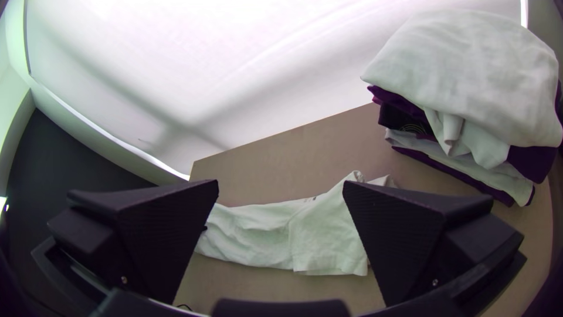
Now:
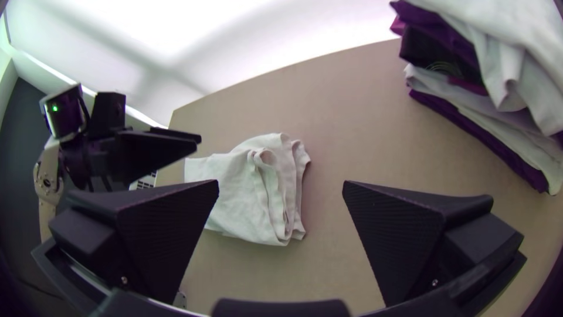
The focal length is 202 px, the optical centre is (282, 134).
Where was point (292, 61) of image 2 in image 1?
[299, 122]
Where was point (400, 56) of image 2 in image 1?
[379, 123]
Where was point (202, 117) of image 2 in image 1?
[221, 168]
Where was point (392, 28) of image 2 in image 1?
[373, 100]
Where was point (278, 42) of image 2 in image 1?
[287, 107]
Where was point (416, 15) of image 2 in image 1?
[386, 95]
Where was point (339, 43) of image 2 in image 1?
[338, 104]
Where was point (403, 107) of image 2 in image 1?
[389, 158]
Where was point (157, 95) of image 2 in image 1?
[178, 147]
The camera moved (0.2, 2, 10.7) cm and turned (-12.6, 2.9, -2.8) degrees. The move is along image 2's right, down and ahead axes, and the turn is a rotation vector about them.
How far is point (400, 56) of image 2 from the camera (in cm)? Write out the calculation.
Match in image 1: (379, 123)
Lens distortion: too large to triangulate
Depth by eye ≈ 21.6 cm
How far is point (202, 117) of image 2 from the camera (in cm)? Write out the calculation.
Match in image 1: (221, 168)
Lens distortion: small
Without the rotation = (221, 168) rotated by (12.6, -2.9, 2.8) degrees = (210, 120)
Parallax in x = 210 − 202 = 8 px, too small to triangulate
Depth by eye ≈ 61.7 cm
